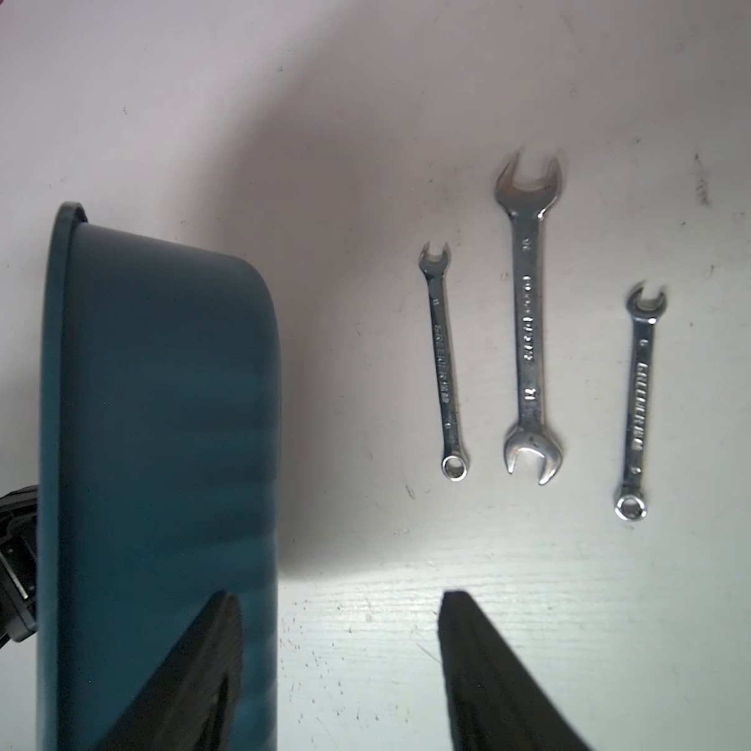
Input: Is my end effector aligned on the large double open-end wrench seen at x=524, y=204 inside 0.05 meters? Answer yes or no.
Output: No.
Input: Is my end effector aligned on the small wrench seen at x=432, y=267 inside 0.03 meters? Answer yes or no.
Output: No.
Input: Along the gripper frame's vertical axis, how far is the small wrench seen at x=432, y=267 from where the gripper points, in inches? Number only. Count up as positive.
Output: 1.3
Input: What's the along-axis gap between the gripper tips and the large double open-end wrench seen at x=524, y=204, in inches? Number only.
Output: 6.2
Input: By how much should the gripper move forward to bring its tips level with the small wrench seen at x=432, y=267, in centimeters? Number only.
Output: 16.9
